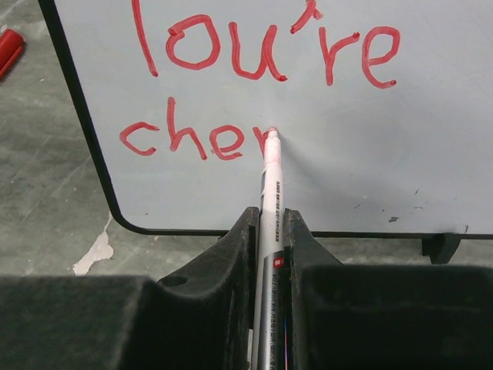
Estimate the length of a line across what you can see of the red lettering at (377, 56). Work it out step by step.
Physical size ~ 1.4 cm
Endpoints: (362, 55), (391, 58)
Size in the image = sqrt((391 - 362)**2 + (58 - 55)**2) = 29 px
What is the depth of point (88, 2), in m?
0.137
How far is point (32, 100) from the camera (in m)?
0.253
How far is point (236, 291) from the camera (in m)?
0.081
